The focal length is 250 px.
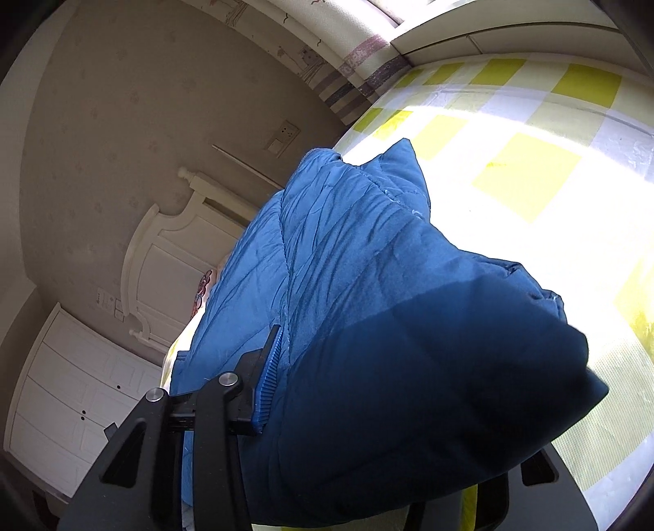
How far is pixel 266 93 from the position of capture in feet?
2.933

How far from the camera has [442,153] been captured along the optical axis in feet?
0.570

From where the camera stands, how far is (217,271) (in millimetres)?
1236

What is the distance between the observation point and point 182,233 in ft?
3.905

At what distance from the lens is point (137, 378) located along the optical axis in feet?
5.590

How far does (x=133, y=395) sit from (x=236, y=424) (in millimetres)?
2533

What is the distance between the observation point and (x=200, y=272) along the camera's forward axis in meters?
1.344

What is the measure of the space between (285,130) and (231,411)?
118.1 centimetres

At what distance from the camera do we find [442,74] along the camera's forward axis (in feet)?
0.790

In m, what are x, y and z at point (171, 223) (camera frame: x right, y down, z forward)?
(-0.837, -0.251, 1.145)

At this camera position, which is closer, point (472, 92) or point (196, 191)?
point (472, 92)

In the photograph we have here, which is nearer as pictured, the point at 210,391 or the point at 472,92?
the point at 210,391

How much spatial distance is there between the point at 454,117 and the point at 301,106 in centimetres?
100.6

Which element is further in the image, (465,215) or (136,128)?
(136,128)

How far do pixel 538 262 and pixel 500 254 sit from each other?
0.022 metres

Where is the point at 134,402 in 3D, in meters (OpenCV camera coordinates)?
(-1.740, 1.180, 1.526)

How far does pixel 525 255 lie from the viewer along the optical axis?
0.090 metres

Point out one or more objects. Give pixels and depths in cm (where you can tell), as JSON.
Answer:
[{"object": "cover", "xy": [531, 184], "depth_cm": 9.6}, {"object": "white wardrobe", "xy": [74, 400]}, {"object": "jacket", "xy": [368, 286]}]
